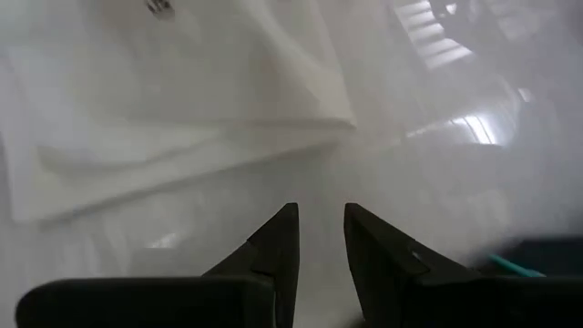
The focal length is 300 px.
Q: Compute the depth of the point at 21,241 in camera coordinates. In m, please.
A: 0.131 m.
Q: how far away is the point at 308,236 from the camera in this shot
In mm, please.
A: 158 mm.
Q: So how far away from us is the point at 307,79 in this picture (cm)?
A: 18.1 cm.
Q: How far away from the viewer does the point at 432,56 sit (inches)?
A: 8.2 in.
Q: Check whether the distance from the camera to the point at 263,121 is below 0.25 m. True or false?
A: True.
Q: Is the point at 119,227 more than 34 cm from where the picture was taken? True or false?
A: False.
